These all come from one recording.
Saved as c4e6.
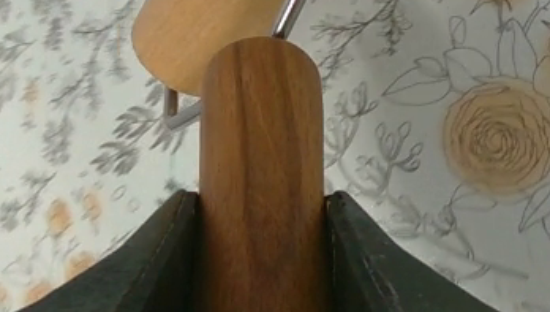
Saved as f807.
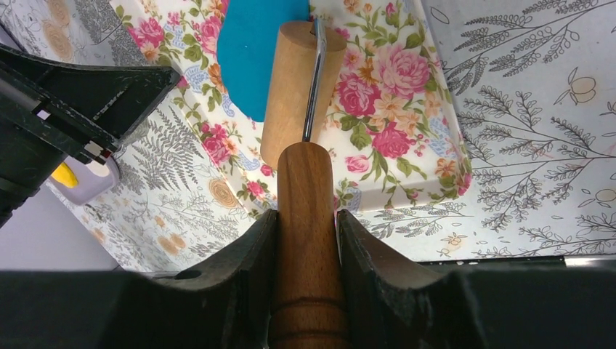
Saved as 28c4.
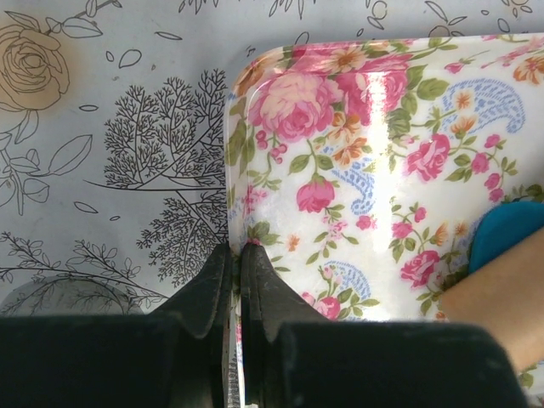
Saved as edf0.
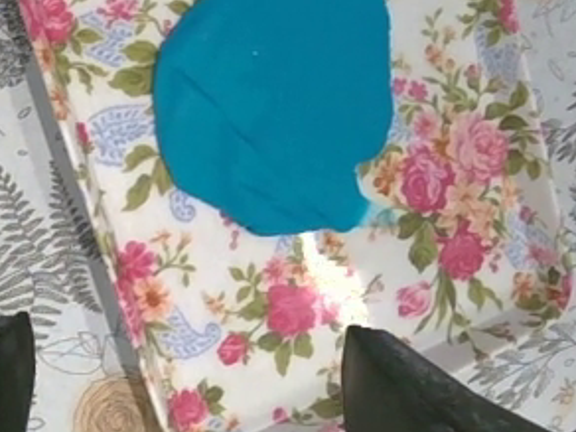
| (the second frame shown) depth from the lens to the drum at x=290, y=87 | 18.1 centimetres. |
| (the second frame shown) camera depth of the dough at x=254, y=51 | 22.5 centimetres. |
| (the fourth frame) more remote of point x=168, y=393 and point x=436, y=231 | Point x=436, y=231. |
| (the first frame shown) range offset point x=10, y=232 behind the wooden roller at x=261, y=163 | 25.4 centimetres. |
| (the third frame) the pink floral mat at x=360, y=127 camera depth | 14.5 centimetres. |
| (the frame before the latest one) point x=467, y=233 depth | 17.4 centimetres. |
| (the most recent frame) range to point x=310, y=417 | 36.5 centimetres. |
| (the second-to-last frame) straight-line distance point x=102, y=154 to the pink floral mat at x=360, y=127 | 9.8 centimetres. |
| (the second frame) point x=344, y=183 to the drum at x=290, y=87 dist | 10.6 centimetres. |
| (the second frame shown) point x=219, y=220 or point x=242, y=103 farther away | Point x=219, y=220. |
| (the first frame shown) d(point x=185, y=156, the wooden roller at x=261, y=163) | 17.9 centimetres. |
